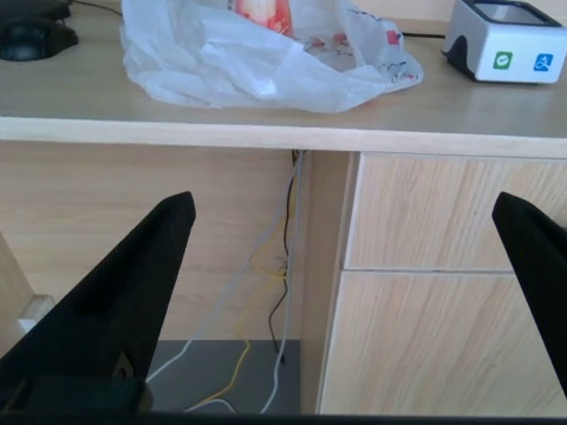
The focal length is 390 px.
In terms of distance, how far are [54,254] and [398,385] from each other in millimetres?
905

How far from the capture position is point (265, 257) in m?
0.99

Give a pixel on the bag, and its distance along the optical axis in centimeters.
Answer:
[260, 65], 25.7 centimeters

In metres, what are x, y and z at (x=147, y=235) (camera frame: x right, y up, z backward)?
(-0.036, -0.006, -0.104)

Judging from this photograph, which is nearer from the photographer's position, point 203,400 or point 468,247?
point 468,247

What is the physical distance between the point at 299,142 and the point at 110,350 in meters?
0.27

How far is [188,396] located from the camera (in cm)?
108.5

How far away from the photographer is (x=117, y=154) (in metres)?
0.83

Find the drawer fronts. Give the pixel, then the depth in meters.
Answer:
[474,236], 0.394 meters

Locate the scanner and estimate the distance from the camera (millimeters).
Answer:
(508, 43), 389 millimeters

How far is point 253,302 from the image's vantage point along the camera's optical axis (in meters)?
1.10

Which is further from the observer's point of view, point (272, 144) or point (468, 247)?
point (468, 247)

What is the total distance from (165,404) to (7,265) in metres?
0.54

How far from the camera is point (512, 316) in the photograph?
0.48 metres

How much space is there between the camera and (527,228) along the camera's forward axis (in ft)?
0.34

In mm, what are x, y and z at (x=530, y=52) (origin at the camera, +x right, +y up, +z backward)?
(265, 173, -391)

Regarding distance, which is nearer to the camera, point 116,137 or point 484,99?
point 116,137

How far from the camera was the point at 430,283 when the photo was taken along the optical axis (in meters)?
0.44

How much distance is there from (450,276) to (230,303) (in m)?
0.78

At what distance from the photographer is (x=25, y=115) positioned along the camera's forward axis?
325 mm
